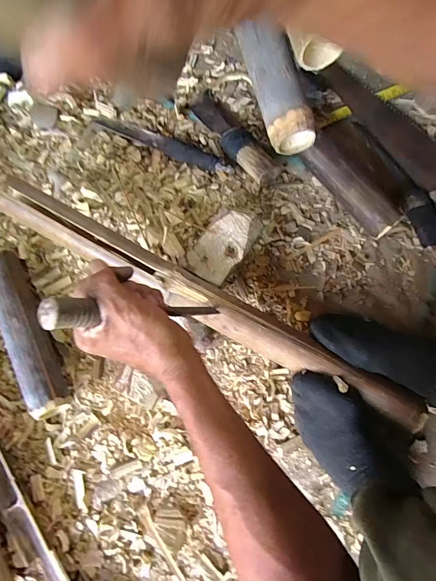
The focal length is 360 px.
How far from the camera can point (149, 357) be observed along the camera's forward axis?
1.045ft

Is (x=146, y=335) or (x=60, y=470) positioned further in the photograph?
(x=60, y=470)

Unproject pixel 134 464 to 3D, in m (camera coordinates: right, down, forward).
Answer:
(-0.118, 0.245, 0.506)

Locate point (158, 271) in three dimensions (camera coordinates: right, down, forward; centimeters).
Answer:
(-8.2, -2.6, 49.0)

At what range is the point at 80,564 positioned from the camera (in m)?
0.473

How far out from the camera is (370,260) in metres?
0.598

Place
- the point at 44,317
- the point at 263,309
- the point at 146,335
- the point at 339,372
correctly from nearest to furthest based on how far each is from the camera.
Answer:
the point at 44,317 → the point at 146,335 → the point at 339,372 → the point at 263,309

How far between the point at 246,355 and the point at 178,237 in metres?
0.222

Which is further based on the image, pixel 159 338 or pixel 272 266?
pixel 272 266

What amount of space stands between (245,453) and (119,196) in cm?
46.8

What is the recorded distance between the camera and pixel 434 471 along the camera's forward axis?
51.7cm

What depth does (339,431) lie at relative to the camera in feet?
1.540

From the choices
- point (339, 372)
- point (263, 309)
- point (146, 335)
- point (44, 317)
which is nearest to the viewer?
point (44, 317)

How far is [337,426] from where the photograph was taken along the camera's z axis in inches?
18.52

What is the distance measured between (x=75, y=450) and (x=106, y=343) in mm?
288

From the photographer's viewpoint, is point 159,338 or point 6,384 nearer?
point 159,338

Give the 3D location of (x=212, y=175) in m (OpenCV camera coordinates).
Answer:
(-0.009, -0.198, 0.624)

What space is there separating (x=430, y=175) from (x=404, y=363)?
355 mm

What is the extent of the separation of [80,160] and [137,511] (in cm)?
57.1

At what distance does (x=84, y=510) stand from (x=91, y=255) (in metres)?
0.350

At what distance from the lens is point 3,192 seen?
480mm

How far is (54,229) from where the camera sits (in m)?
0.488

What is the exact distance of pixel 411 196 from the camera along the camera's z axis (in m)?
0.608
